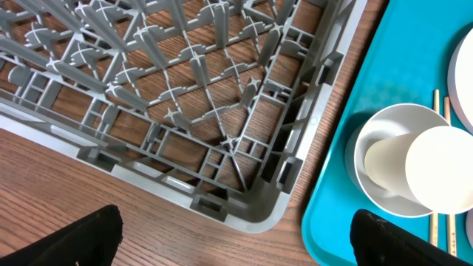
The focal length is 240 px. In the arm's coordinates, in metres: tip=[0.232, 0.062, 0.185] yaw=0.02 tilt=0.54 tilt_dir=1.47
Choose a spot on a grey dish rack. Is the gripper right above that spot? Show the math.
Grey dish rack: at (221, 88)
Spot straight below the gripper: (225, 175)
Offset right in the picture ≈ -0.005 m
Offset up in the picture ≈ 0.104 m
Picture right, in the arm's axes = (cos(yaw), sin(yaw)) = (cos(0.02), sin(0.02)) = (1.000, 0.020)
Picture up, in the arm's axes = (-sin(yaw), cos(yaw)) = (-0.020, 1.000)
Move = offset right × picture right + offset up × picture up = -0.005 × (1.000, 0.020) + 0.104 × (-0.020, 1.000) = (-0.007, 0.104) m
Target = tip + move = (0.232, 0.062) + (-0.007, 0.104) = (0.225, 0.166) m
Distance to move = √((-0.007)² + 0.104²) = 0.104 m
Lined up (within 0.02 m)? 0.104 ≥ 0.02, so no
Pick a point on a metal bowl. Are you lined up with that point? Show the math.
Metal bowl: at (380, 201)
Spot straight below the gripper: (225, 175)
Offset right in the picture ≈ 0.177 m
Offset up in the picture ≈ -0.029 m
Picture right, in the arm's axes = (cos(yaw), sin(yaw)) = (cos(0.02), sin(0.02)) = (1.000, 0.020)
Picture up, in the arm's axes = (-sin(yaw), cos(yaw)) = (-0.020, 1.000)
Move = offset right × picture right + offset up × picture up = 0.177 × (1.000, 0.020) + (-0.029) × (-0.020, 1.000) = (0.178, -0.025) m
Target = tip + move = (0.232, 0.062) + (0.178, -0.025) = (0.410, 0.037) m
Distance to move = √(0.178² + (-0.025)²) = 0.180 m
Lined up (within 0.02 m)? 0.180 ≥ 0.02, so no
